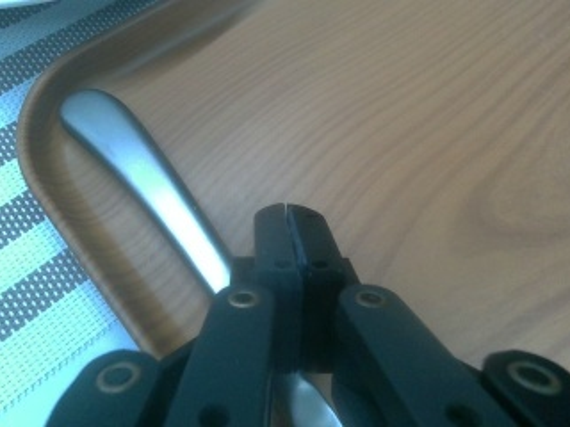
**Question:** How far does the camera sit from the surface at (195, 166) in centimeters? Leave out the unit.
**Answer:** 11.9

**Question:** What's the camera depth reading for the metal utensil handle at (139, 178) in centimeters? Leave out the unit.
**Answer:** 11.1

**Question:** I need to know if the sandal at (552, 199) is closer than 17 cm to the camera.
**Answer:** not in this picture

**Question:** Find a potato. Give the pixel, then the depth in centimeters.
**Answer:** potato not found

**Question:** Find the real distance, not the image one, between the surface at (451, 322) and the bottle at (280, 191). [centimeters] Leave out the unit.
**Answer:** not in this picture

